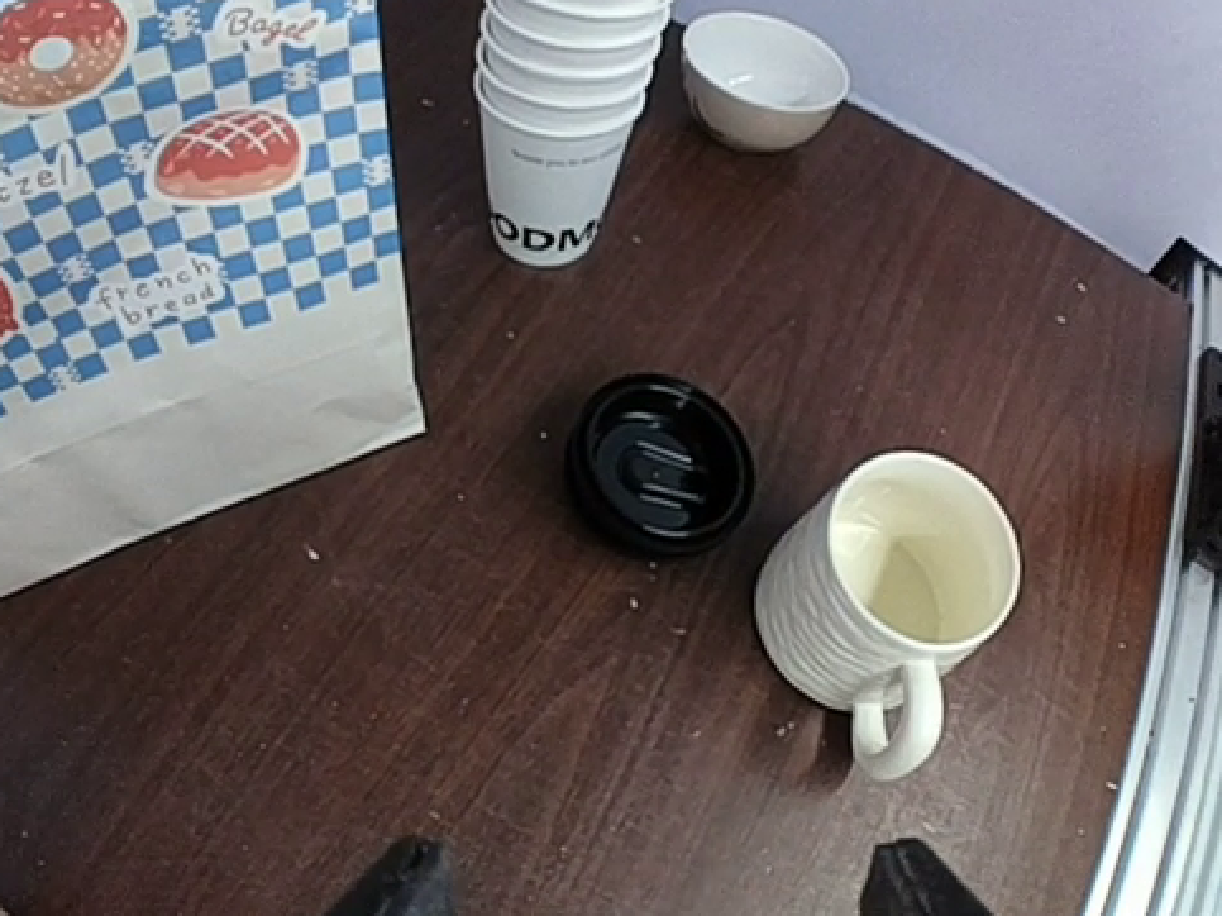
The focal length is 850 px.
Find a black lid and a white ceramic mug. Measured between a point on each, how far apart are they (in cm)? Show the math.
Black lid: at (661, 461), depth ≈ 40.7 cm
White ceramic mug: at (891, 580), depth ≈ 41.1 cm
Offset across the image ≈ 13.0 cm
Depth offset = 41.1 - 40.7 = 0.4 cm
Total distance = √(offset across the image² + depth offset²) = √(13.0² + 0.4²) = 13.0 cm
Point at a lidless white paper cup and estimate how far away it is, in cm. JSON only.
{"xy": [547, 178], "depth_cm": 41.7}
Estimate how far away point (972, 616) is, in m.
0.361
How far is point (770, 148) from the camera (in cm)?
55.1
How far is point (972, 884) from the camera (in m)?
0.344
